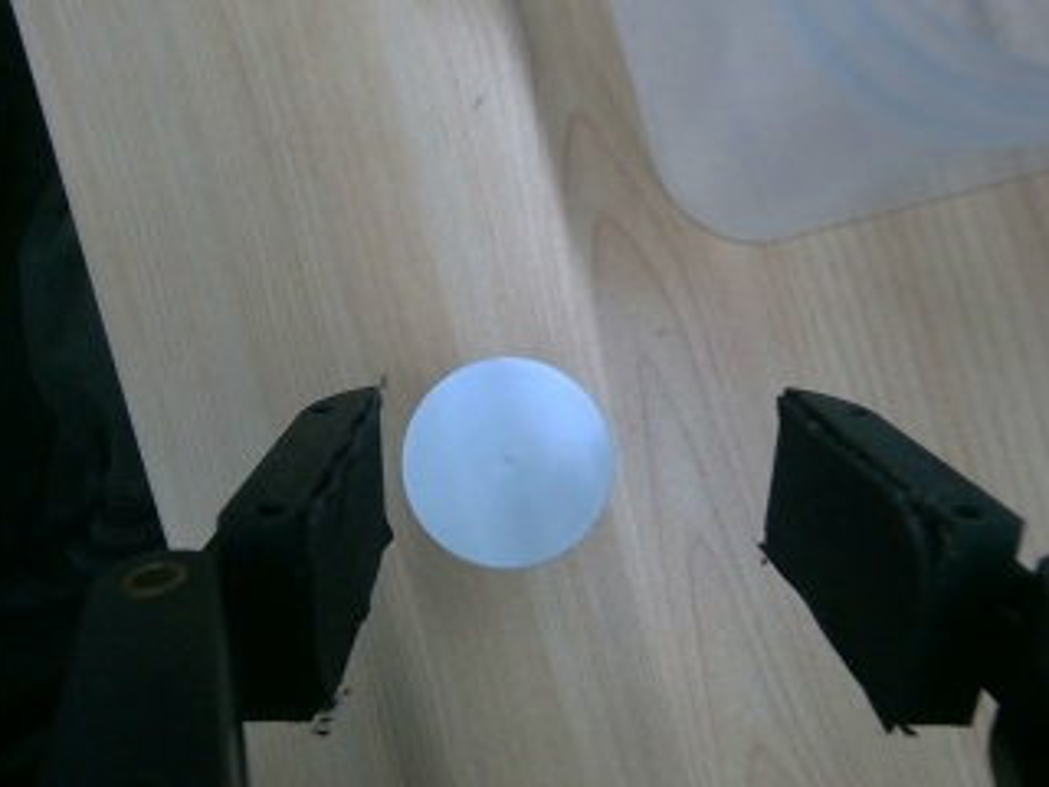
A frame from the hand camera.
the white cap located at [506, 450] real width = 3.9 centimetres.
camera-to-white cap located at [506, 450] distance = 13.5 centimetres.
